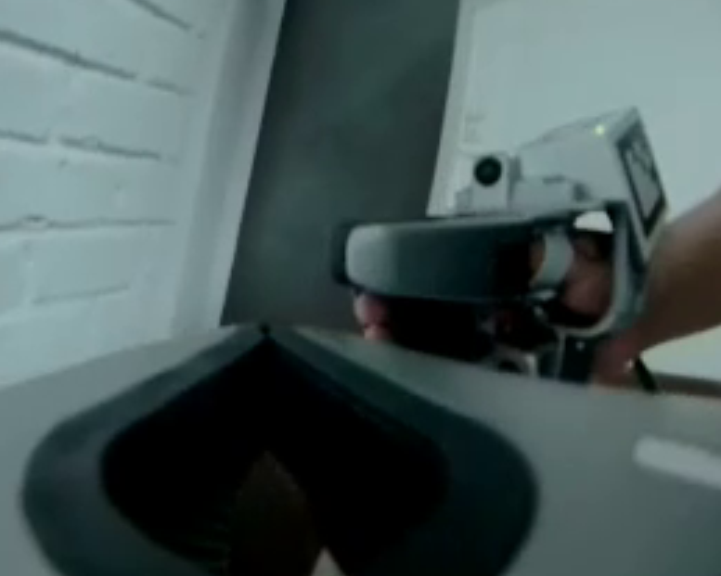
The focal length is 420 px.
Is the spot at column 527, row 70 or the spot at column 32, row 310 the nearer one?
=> The spot at column 32, row 310 is closest.
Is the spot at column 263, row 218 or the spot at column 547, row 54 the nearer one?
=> The spot at column 263, row 218 is closest.
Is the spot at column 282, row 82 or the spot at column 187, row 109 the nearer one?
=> The spot at column 187, row 109 is closest.
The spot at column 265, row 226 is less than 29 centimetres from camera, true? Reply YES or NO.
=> NO
